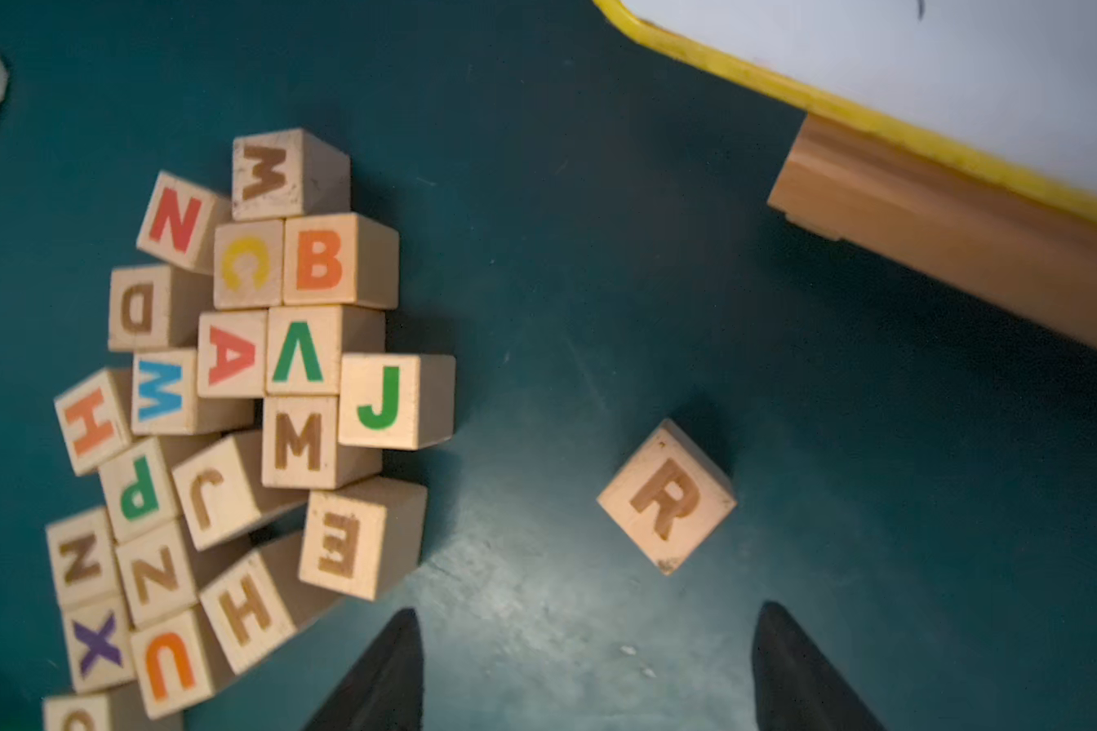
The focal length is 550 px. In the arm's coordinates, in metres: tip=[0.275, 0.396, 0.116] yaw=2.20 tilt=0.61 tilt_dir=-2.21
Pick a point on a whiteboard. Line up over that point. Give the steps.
Whiteboard: at (1063, 45)
Going straight down, the gripper lands at: (639, 556)
Offset right in the image ~ 0.094 m
Offset up in the image ~ 0.111 m
Image right, in the arm's axes = (cos(yaw), sin(yaw)) = (cos(2.20), sin(2.20)) = (-0.589, 0.808)
Image up, in the arm's axes = (-sin(yaw), cos(yaw)) = (-0.808, -0.589)
Move = offset right * image right + offset up * image up = 0.094 * (-0.589, 0.808) + 0.111 * (-0.808, -0.589) = (-0.145, 0.011) m
New position = tip + move = (0.275, 0.396) + (-0.145, 0.011) = (0.130, 0.407) m
Length of the move = sqrt((-0.145)**2 + 0.011**2) = 0.145 m
Lined up before the move (within 0.02 m)? 0.145 >= 0.02, so no
